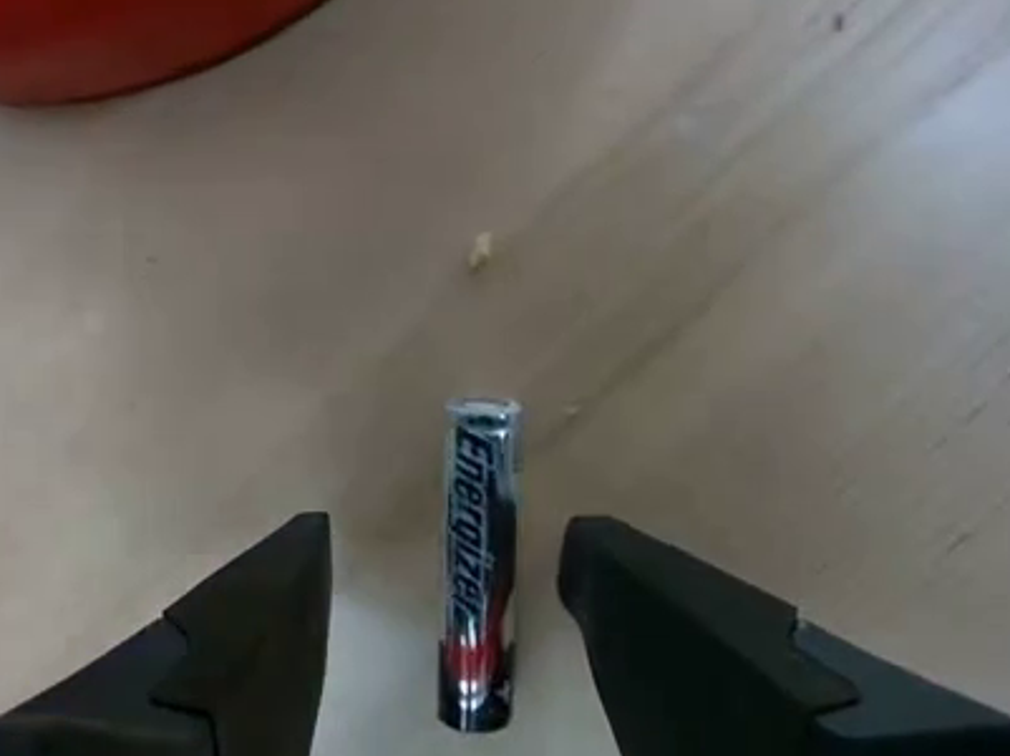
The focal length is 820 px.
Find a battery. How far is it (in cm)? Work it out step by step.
Position in the image: (484, 419)
Opposite edges: (474, 732), (484, 399)
Size in the image = sqrt((484 - 474)^2 + (732 - 399)^2) = 333 px
Physical size ≈ 4.5 cm
Depth = focal length * physical size / size in the image = 820 * 4.5 / 333 = 11.1 cm
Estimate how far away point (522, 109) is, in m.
0.10
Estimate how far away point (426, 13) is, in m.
0.10
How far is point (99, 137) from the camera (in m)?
0.11
